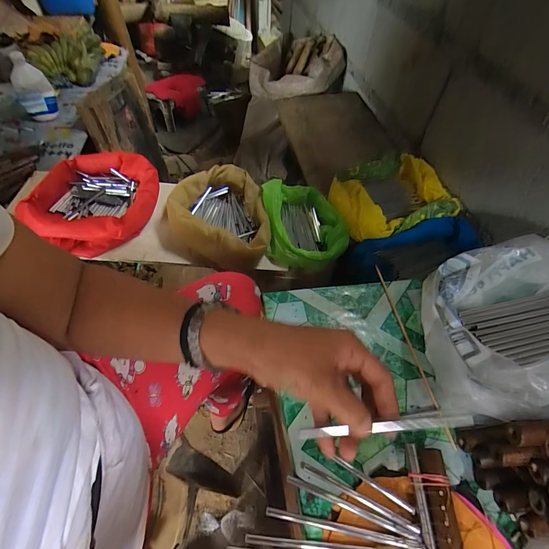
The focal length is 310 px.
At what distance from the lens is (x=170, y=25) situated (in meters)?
2.171

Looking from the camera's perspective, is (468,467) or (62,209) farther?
(62,209)

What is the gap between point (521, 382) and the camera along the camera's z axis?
29.9 centimetres

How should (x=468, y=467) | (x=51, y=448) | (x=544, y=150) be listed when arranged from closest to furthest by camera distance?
(x=51, y=448), (x=468, y=467), (x=544, y=150)

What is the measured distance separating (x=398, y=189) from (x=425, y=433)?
1.944 ft

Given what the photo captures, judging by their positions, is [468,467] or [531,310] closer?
[468,467]

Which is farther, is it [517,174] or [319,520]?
[517,174]

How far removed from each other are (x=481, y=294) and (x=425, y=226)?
31.0 centimetres

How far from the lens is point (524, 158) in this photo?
57.7 centimetres

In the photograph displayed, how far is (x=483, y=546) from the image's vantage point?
28.4 cm

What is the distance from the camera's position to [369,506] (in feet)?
0.967

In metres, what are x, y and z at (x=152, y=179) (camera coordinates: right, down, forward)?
(-0.269, -0.207, 0.682)

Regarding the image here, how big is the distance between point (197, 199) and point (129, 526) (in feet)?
1.909

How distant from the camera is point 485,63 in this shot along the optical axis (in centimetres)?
64.1

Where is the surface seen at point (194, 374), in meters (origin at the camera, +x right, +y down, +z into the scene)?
(-0.119, 0.147, 0.452)

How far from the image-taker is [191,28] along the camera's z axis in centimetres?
208.3

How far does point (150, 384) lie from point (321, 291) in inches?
10.69

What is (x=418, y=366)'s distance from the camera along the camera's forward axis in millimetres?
391

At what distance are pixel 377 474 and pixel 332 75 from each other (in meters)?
1.140

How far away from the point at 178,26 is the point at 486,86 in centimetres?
222.6

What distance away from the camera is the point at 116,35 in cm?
142.2

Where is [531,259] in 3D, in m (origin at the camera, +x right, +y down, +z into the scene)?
(0.332, -0.018, 0.421)

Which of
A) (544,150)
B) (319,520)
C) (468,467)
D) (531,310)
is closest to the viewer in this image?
(319,520)
